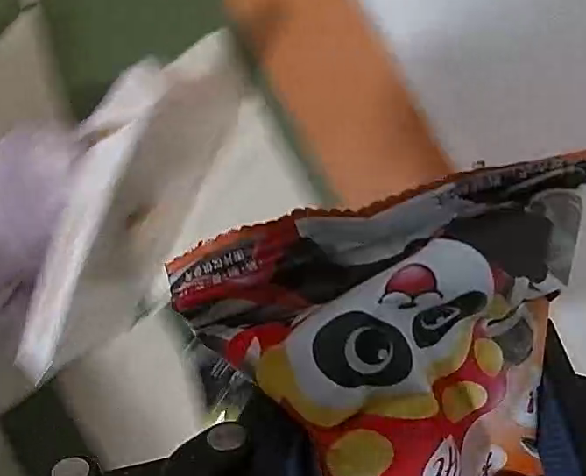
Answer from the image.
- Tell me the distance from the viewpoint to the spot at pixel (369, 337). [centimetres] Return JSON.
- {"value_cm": 7.9}
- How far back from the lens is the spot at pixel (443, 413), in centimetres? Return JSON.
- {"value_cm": 7.9}
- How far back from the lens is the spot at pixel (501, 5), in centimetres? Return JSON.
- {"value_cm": 14.0}
